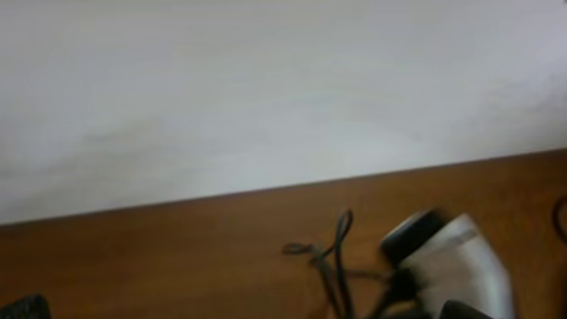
Tell me the distance from the viewpoint to the spot at pixel [492, 24]. (in centimetres) 46.8 centimeters
What is the distance between the camera and the white wall located at [228, 77]? (in centimetres) 43.2 centimeters
Let me know the depth of the spot at pixel [43, 6]. (in centimetres) 31.5 centimeters
Along the viewing direction, how far away is the spot at pixel [9, 14]? (in centimetres) 31.2 centimeters
The spot at pixel [62, 16] vs the spot at pixel [186, 203]: is the first one nearer the camera? yep
